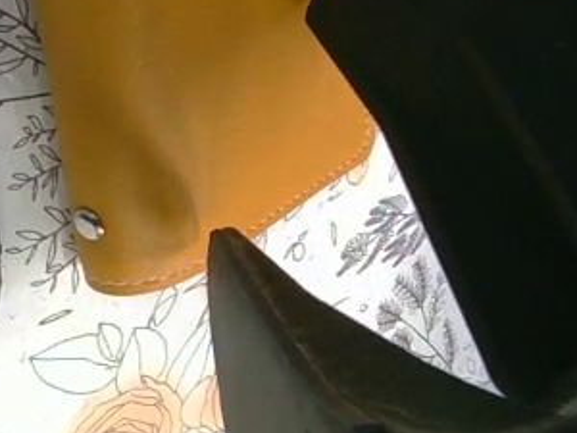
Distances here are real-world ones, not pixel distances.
The segment joining pixel (189, 27) and pixel (418, 87) has a length of 3.8 cm.
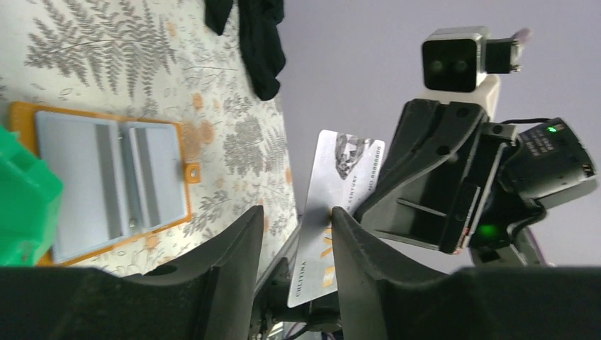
The segment joining the silver card at (341, 173) and pixel (131, 259) has a length of 20.4 cm.
